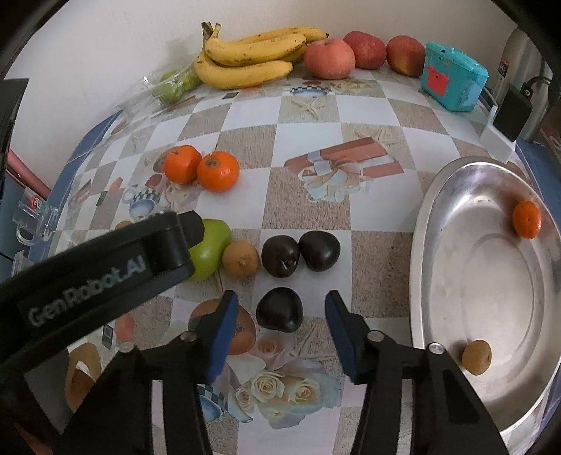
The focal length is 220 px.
> please estimate depth for pixel (121,172)
Spell it out.
twenty-four centimetres
> Now determine: pixel (427,330) or pixel (326,131), which is farther from the camera?
pixel (326,131)
> What distance separates pixel (288,214) from pixel (284,195)? Spell it out.
two centimetres
> I need the actual distance from pixel (326,131) to pixel (365,172), not the on-screen one. Spell it out.
six centimetres
> distance from pixel (121,172) to pixel (300,134)? Spell it out.
twenty-six centimetres
> Work out whether pixel (288,214) or pixel (300,134) is the more distant one.
pixel (300,134)
